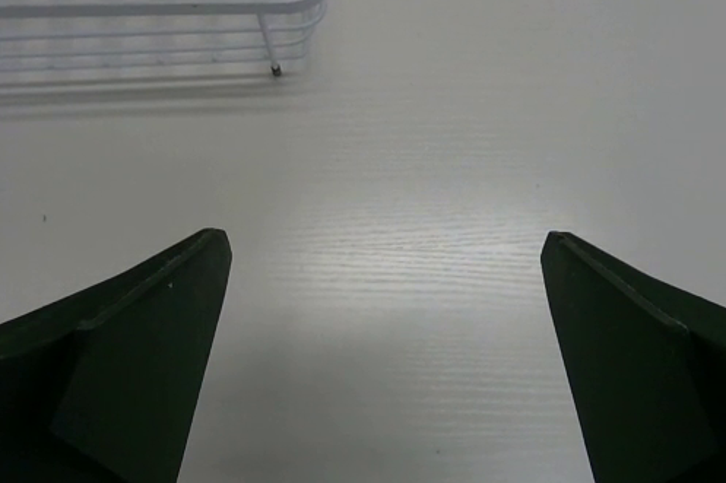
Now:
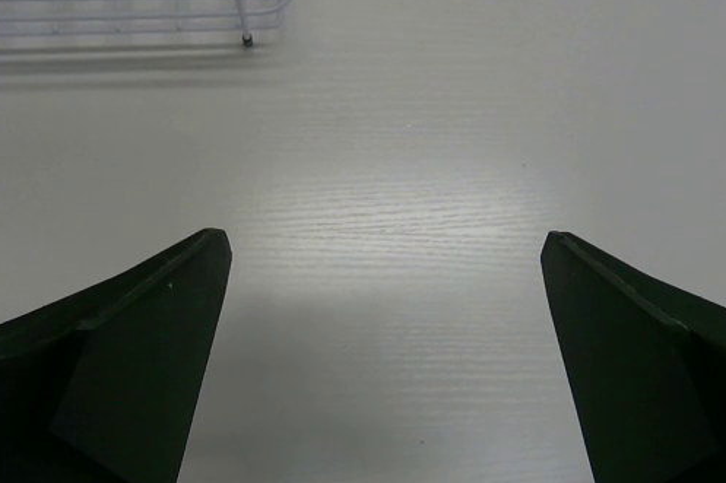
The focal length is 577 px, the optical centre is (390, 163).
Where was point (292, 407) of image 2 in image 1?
[314, 415]
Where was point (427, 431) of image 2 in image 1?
[443, 441]
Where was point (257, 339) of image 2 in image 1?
[282, 348]
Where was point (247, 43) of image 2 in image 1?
[276, 72]
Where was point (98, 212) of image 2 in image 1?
[139, 228]
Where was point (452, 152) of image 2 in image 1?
[468, 172]
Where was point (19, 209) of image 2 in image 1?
[69, 225]
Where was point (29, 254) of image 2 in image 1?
[77, 266]
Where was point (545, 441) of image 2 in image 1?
[561, 456]
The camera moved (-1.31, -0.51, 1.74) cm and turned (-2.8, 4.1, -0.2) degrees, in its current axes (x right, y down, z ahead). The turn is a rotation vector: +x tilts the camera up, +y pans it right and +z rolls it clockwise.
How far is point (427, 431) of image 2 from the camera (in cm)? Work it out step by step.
Same point in image 1: (443, 441)
Lens distortion: small
With the camera's turn undone = (443, 441) rotated by (2.8, -4.1, 0.2) degrees = (400, 406)
Disparity in x = 400 - 427 = -27 px
Pixels from centre = 400 - 390 = 10 px
Depth = (focal length * move right - pixels from centre * move ahead) / disparity = (577 * (-1.31) - 10 * 1.74) / (-27) = (-755.87 - 17.4) / (-27) = -773.27 / (-27) = 28.6 cm
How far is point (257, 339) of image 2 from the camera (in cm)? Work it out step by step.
Same point in image 1: (282, 348)
Lens distortion: small
With the camera's turn undone = (282, 348) rotated by (2.8, -4.1, 0.2) degrees = (240, 320)
Disparity in y = 320 - 339 = -19 px
Pixels from centre = 320 - 163 = 157 px
Depth = (focal length * move down - pixels from centre * move ahead) / disparity = (577 * (-0.51) - 157 * 1.74) / (-19) = (-294.27 - 273.18) / (-19) = -567.45 / (-19) = 29.9 cm
